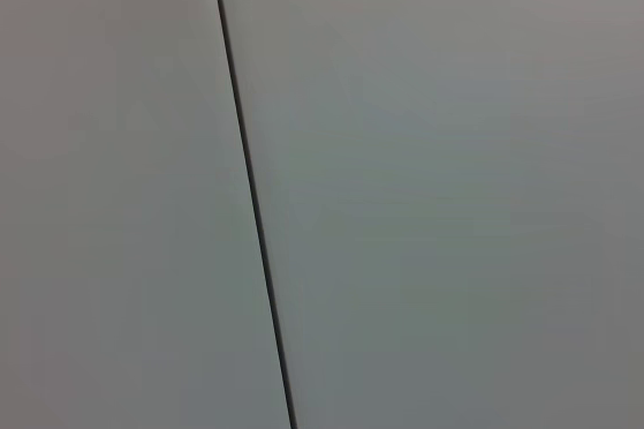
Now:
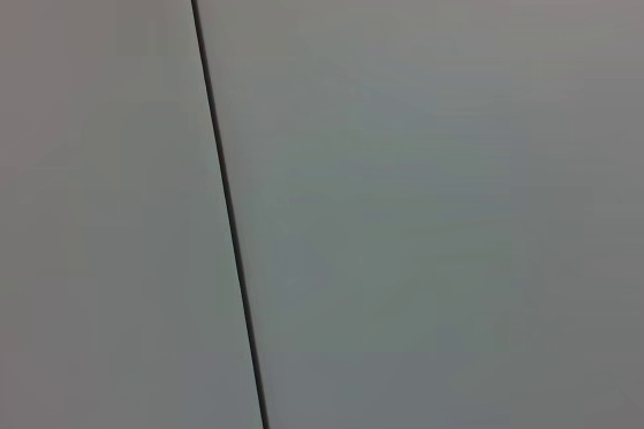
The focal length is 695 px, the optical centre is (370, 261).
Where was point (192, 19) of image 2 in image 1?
[218, 20]
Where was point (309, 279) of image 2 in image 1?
[335, 279]
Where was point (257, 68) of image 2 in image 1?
[282, 69]
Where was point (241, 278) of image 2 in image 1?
[267, 278]
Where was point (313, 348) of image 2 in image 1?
[340, 348]
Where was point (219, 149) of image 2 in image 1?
[245, 150]
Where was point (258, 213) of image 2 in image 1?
[284, 214]
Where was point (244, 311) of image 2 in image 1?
[271, 312]
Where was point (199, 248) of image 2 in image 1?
[227, 249]
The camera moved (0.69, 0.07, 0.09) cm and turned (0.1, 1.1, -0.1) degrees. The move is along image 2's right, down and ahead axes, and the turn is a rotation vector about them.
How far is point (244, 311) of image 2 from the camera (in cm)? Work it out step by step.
Match in image 1: (271, 312)
Lens distortion: small
Without the rotation = (271, 312) rotated by (-0.1, -1.1, 0.1) degrees = (257, 313)
Parallax in x = 257 - 244 = 13 px
Pixels from centre = 257 - 370 = -113 px
Depth = (focal length * move right - pixels from centre * move ahead) / parallax = (695 * 0.69 - (-113) * 0.09) / 13 = (479.55 - (-10.17)) / 13 = 489.72 / 13 = 37.7 cm
